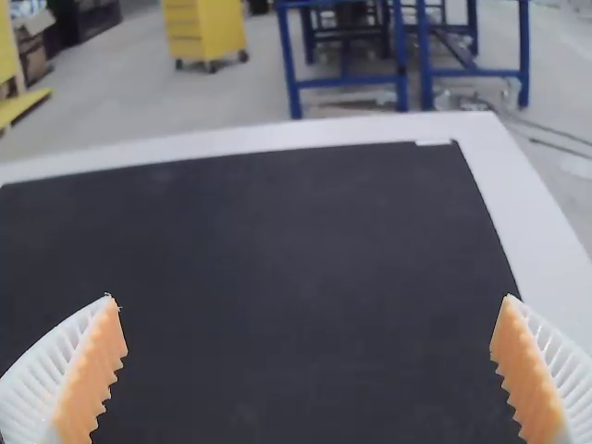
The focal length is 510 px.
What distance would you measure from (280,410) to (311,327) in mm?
115

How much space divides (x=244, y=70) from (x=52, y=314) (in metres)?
3.52

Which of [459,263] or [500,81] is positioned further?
[500,81]

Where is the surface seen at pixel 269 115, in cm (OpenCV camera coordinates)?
(-19.7, -70.1, 296.0)

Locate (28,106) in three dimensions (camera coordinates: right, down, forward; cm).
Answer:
(-265.6, -122.5, 409.8)

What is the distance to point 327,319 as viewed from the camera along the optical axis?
0.56 meters

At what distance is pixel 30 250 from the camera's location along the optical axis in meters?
0.76

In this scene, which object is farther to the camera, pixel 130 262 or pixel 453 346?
pixel 130 262

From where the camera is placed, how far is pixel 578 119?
2.54 m

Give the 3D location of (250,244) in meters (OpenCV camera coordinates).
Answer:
(-0.072, 0.015, 0.695)

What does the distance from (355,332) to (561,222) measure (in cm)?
36.9

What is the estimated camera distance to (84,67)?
5043 mm

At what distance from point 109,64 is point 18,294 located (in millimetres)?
4890

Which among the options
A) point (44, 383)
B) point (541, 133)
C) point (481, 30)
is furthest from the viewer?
point (481, 30)

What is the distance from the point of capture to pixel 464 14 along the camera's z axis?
4292 mm

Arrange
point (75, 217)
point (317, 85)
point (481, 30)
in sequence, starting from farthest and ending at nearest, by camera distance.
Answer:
point (481, 30), point (317, 85), point (75, 217)

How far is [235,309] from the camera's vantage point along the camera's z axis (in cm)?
58.5

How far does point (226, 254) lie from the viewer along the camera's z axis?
68.1 cm

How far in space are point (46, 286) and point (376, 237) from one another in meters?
0.48

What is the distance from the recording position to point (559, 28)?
169.79 inches

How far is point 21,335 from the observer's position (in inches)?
22.56

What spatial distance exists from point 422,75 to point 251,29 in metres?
2.90

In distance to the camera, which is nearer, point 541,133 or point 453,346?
point 453,346
